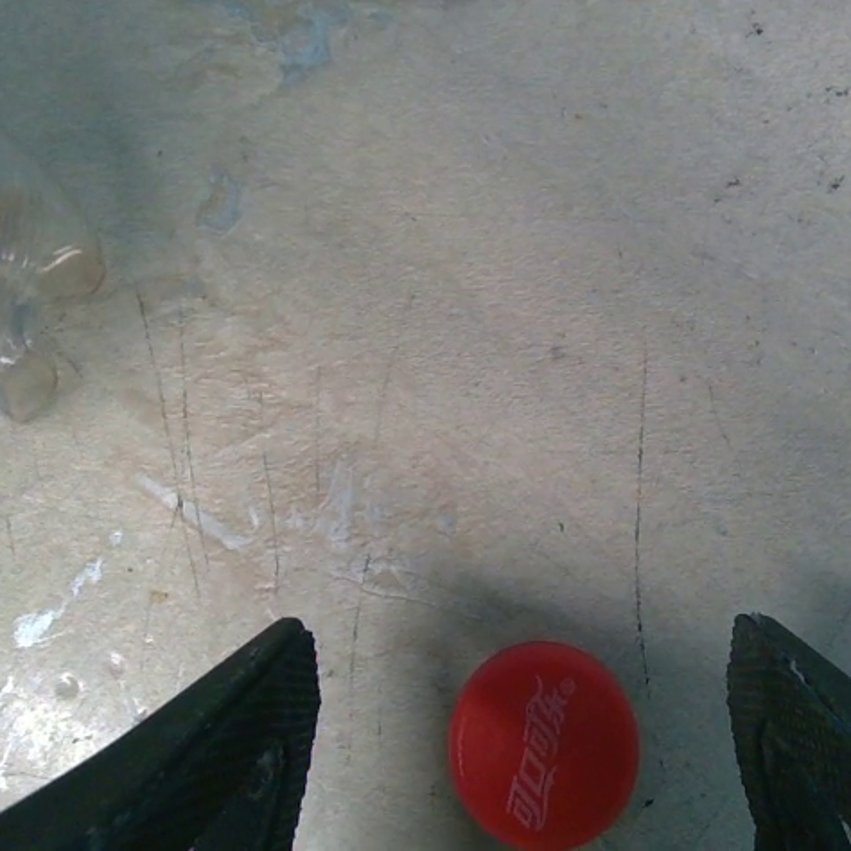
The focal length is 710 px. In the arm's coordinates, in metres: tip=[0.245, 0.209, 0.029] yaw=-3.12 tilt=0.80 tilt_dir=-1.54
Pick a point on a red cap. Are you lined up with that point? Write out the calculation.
Red cap: at (544, 738)
Spot straight below the gripper: (527, 654)
Gap right in the picture ~ 0.003 m
Gap up in the picture ~ -0.012 m
Picture right, in the arm's axes = (cos(yaw), sin(yaw)) = (cos(-3.12), sin(-3.12)) = (-1.000, -0.022)
Picture up, in the arm's axes = (-sin(yaw), cos(yaw)) = (0.022, -1.000)
Move = gap right * picture right + gap up * picture up = 0.003 * (-1.000, -0.022) + (-0.012) * (0.022, -1.000) = (-0.003, 0.012) m
Target = tip + move = (0.245, 0.209) + (-0.003, 0.012) = (0.242, 0.221) m
Distance to move = sqrt((-0.003)**2 + 0.012**2) = 0.012 m
Lined up (within 0.02 m)? 0.012 < 0.02, so yes
